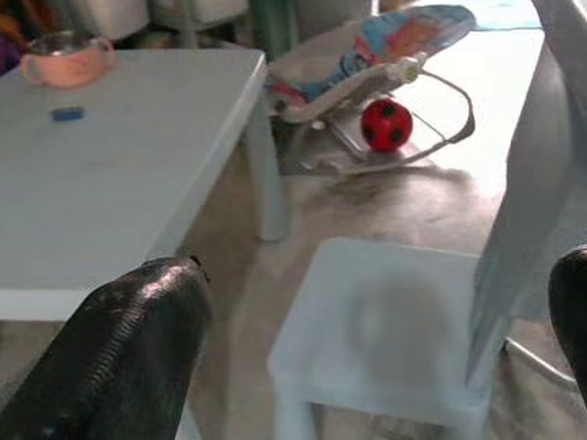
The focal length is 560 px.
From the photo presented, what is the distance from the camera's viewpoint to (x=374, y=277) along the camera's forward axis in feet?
2.712

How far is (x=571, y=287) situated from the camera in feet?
0.298

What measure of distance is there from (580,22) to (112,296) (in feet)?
1.199

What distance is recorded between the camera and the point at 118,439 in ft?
0.221

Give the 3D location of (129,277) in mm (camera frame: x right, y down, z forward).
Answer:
(-25, 9, 87)

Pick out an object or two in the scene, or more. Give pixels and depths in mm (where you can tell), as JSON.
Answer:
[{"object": "red ball", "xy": [389, 125]}, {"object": "small stool", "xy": [377, 344], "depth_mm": 723}]

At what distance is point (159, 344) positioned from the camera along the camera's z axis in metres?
0.080

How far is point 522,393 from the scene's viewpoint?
950 mm

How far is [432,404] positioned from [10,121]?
2.681 feet

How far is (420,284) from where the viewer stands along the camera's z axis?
80.3 cm

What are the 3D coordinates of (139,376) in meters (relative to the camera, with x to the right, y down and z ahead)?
(-0.020, 0.021, 0.073)

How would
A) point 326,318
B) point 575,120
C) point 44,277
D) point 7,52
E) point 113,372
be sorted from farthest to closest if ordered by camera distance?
point 7,52
point 326,318
point 44,277
point 575,120
point 113,372

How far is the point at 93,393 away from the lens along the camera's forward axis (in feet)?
0.208

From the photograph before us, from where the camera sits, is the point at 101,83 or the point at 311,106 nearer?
the point at 101,83

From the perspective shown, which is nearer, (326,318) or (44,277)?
(44,277)

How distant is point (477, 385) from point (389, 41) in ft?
4.160

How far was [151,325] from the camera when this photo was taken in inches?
3.07

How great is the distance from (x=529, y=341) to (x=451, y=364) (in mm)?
465
